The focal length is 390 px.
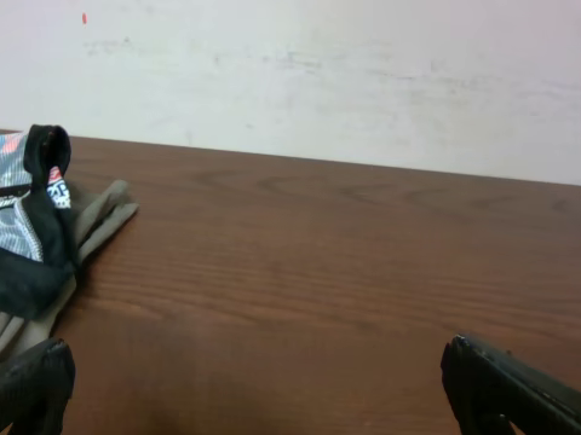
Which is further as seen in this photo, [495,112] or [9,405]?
[495,112]

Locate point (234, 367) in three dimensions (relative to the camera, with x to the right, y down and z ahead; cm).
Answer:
(-4.1, 10.9, 28.2)

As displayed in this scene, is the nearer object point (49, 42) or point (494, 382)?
point (494, 382)

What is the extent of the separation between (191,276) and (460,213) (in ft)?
1.233

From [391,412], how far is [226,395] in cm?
11.4

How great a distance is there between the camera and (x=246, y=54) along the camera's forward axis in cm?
53.4

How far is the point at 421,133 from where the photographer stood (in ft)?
2.038

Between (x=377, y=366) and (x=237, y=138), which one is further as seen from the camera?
(x=237, y=138)

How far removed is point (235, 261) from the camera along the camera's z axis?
0.384m

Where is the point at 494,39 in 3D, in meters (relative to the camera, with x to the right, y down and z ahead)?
(0.278, -0.245, 0.559)

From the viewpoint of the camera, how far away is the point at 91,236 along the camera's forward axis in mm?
352

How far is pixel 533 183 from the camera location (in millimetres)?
683

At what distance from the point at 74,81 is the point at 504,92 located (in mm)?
623

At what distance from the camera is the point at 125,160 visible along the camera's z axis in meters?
0.529

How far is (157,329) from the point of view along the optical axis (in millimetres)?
298

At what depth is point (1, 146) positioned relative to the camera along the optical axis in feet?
1.017

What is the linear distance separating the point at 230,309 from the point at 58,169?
0.182 m

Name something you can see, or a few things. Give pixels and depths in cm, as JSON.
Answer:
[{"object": "pale wall", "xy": [355, 73], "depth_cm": 56.2}]
